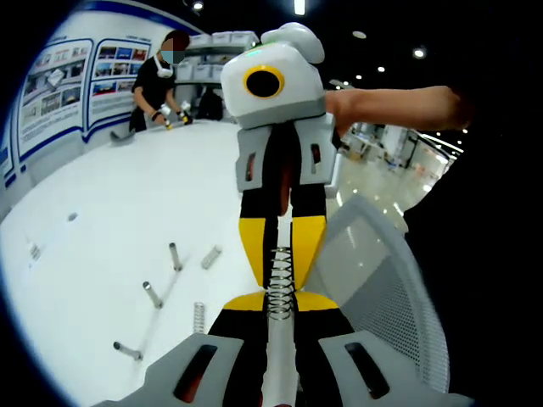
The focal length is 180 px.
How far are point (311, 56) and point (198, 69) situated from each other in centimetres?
277.5

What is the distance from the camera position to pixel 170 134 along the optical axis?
967mm

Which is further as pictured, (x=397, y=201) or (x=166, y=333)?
(x=397, y=201)

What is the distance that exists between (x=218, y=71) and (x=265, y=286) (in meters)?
2.714

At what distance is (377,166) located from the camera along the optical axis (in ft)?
15.509

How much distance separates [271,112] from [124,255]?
34.5 cm

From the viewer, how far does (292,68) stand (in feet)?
0.293

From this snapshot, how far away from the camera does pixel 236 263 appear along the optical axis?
0.309 meters

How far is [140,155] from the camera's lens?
616mm

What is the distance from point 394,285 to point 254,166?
9.38 inches

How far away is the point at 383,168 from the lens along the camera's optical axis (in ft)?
15.219

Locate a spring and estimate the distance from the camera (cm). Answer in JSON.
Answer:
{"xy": [280, 284], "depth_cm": 10.7}

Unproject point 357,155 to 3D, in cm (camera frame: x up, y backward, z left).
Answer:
(161.8, -499.7, -256.3)

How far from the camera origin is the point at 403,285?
0.593 ft

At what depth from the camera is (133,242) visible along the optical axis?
0.274 metres

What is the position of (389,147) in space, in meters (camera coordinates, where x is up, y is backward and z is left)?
(2.049, -4.928, -3.879)

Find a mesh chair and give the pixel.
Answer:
(382, 281)

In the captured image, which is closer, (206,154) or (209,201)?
(209,201)

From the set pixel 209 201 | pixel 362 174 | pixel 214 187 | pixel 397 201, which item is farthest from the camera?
pixel 362 174

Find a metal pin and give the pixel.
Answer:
(128, 350)
